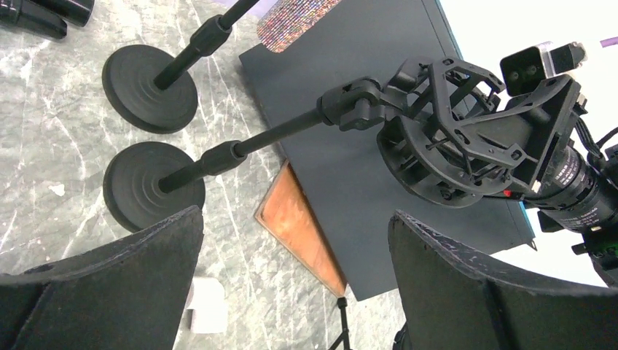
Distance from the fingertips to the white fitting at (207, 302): 24cm.
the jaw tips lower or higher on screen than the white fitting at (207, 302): Higher.
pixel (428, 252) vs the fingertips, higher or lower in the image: Lower.
